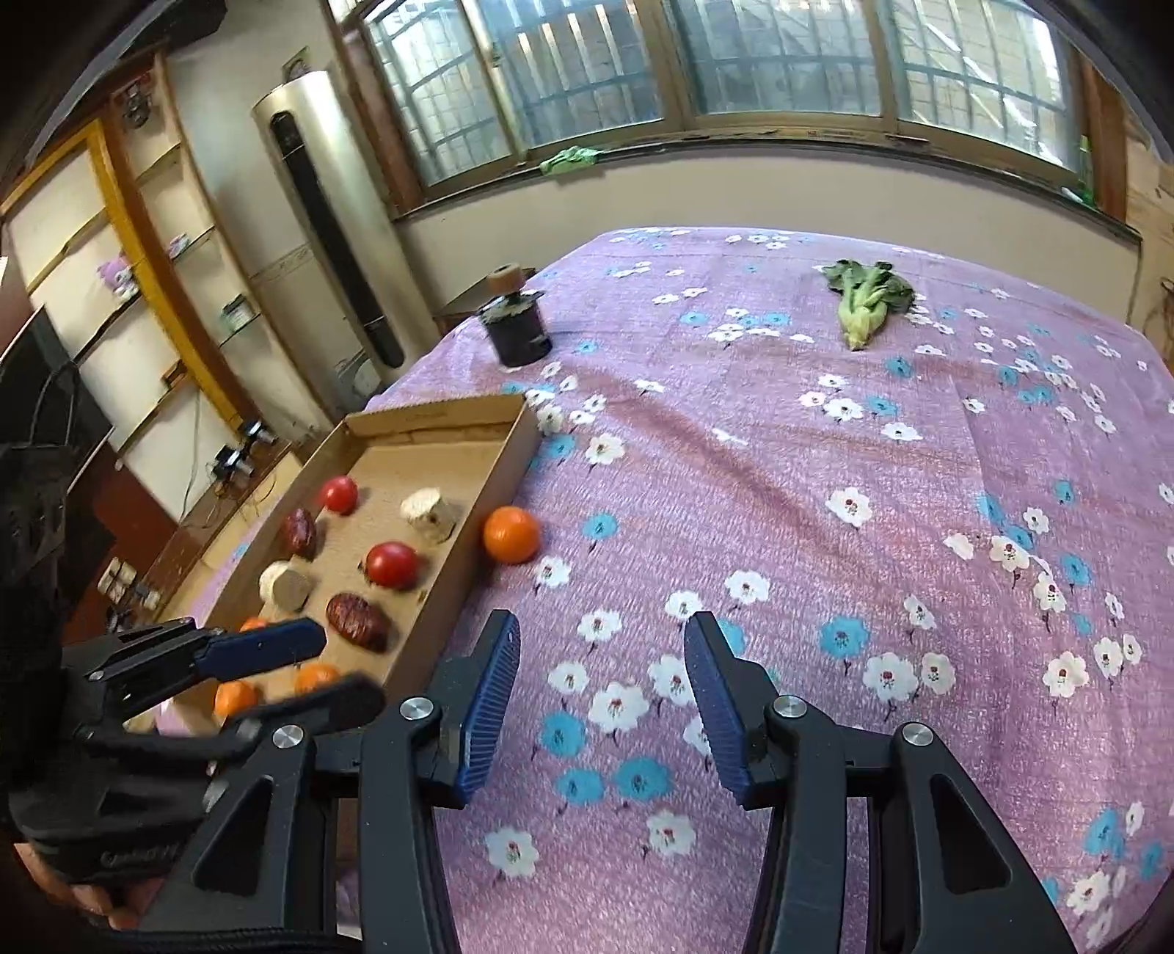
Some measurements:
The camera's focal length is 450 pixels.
(1) In the real world, how wide is the orange at x=511, y=534 in centimeters?
Solution: 3.2 cm wide.
(2) Which is nearest the camera out of the orange at x=511, y=534 and the green leafy vegetable at x=870, y=293?
Solution: The orange is closer to the camera.
(3) Distance from the flowered cloth at x=931, y=525 to the cardboard tray at x=470, y=448 in centimeters?
Solution: Just about 31.5 cm.
